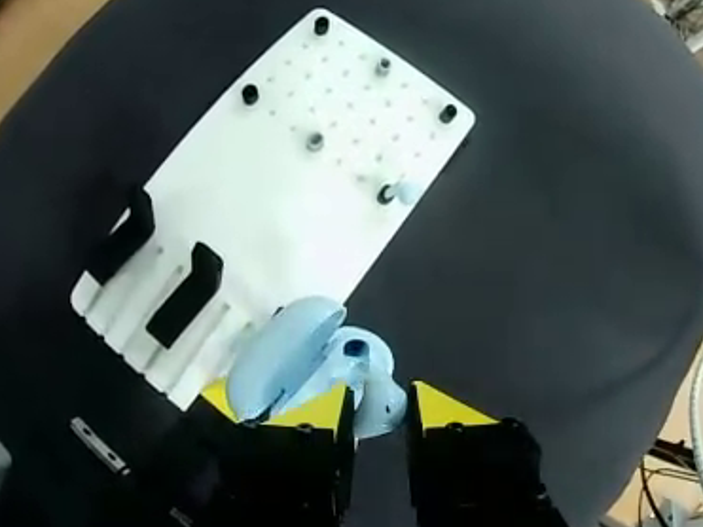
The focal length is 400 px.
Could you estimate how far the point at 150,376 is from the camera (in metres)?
0.24

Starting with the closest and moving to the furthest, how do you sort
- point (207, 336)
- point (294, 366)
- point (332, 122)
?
1. point (294, 366)
2. point (207, 336)
3. point (332, 122)

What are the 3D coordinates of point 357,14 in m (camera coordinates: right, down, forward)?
(0.000, -0.204, 0.285)

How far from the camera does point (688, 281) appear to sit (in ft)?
0.98

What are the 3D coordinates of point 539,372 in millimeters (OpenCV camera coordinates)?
(140, 85, 274)

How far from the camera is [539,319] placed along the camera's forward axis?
27.7 centimetres

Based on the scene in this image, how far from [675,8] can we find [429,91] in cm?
193.4

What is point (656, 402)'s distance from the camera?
11.18 inches

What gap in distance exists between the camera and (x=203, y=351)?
0.25 meters

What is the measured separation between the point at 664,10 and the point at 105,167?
6.884ft

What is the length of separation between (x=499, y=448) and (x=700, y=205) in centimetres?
42.8

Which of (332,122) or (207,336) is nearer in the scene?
(207,336)

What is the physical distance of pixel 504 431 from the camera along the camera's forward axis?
0.08 metres

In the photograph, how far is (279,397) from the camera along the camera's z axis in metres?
0.12

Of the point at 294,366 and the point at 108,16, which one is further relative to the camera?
the point at 108,16

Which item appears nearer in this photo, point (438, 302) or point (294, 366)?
point (294, 366)

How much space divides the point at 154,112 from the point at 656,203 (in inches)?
17.64

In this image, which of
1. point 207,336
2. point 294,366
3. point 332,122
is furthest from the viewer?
point 332,122

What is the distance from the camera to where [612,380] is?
28.0 cm

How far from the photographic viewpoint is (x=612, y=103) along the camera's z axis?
306mm

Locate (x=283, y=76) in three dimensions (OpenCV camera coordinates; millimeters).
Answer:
(-53, -135, 269)

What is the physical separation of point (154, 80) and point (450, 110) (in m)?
0.23

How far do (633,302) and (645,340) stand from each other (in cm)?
4.0
